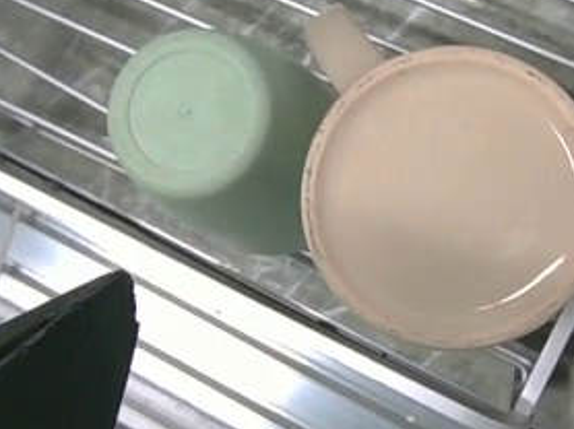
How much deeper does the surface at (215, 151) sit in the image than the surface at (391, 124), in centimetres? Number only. 4.7
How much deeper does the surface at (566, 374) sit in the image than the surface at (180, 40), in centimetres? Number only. 11.0
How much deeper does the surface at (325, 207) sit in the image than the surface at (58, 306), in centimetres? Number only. 7.6
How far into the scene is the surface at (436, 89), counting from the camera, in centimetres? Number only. 19.4
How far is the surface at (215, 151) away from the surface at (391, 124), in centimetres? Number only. 6.6
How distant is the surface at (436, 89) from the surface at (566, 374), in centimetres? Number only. 21.7
